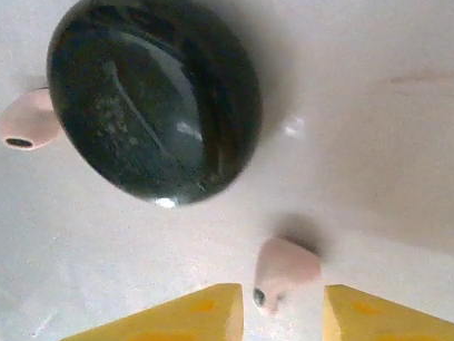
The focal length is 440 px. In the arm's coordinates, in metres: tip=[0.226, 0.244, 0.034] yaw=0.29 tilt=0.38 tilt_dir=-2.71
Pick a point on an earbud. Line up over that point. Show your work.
Earbud: at (28, 125)
Going straight down, the gripper lands at: (308, 253)
Gap right in the image ≈ -0.078 m
Gap up in the image ≈ 0.023 m
Image right, in the arm's axes = (cos(yaw), sin(yaw)) = (cos(0.29), sin(0.29)) = (0.958, 0.286)
Image up, in the arm's axes = (-sin(yaw), cos(yaw)) = (-0.286, 0.958)
Move = gap right × image right + gap up × image up = -0.078 × (0.958, 0.286) + 0.023 × (-0.286, 0.958) = (-0.081, 0.000) m
Goal = tip + move = (0.226, 0.244) + (-0.081, 0.000) = (0.145, 0.244) m
Distance to move = √((-0.081)² + 0.000²) = 0.081 m
Lined up before the move (within 0.02 m)? 0.081 ≥ 0.02, so no
